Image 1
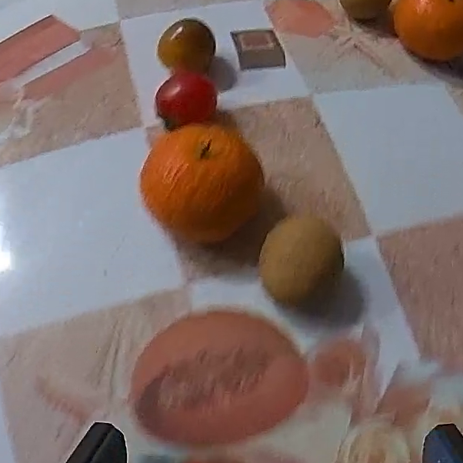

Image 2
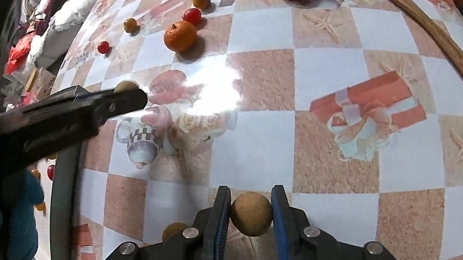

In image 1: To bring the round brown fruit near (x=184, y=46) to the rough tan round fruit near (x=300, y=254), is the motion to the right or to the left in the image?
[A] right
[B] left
[A]
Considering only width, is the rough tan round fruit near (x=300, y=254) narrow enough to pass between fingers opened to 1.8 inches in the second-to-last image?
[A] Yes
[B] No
[A]
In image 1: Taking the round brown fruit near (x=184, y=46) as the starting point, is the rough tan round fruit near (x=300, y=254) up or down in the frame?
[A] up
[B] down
[B]
